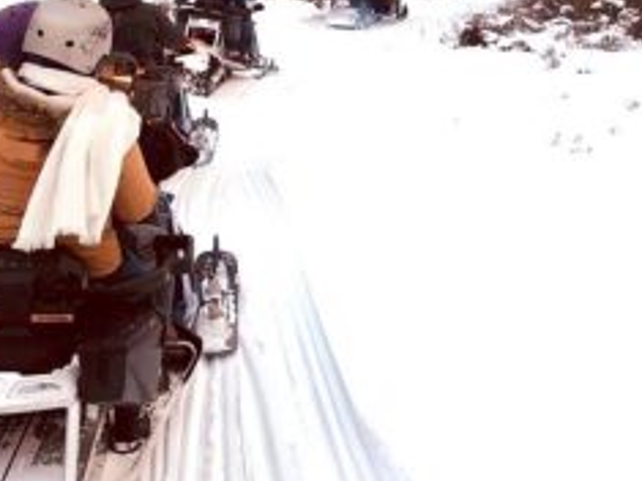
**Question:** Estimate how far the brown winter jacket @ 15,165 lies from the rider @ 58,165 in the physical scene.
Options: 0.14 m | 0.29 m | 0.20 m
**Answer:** 0.14 m

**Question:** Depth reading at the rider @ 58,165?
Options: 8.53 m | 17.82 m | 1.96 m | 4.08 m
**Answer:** 4.08 m

